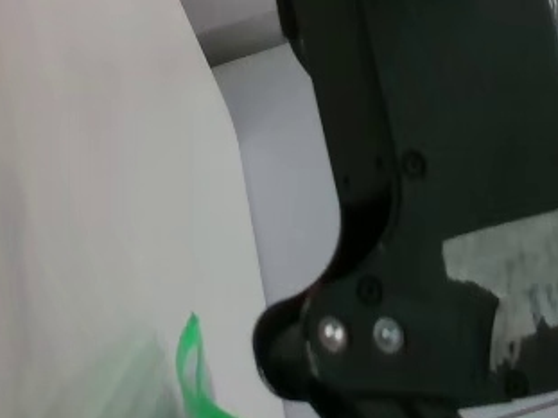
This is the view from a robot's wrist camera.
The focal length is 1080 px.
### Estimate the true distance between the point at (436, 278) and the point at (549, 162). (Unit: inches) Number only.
0.8

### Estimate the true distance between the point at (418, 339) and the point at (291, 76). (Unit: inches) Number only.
22.1

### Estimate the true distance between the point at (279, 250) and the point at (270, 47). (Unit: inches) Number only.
5.2

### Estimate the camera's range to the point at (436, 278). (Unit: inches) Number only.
4.8

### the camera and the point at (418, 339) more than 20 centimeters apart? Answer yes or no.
No.

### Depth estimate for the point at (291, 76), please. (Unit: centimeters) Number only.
67.1

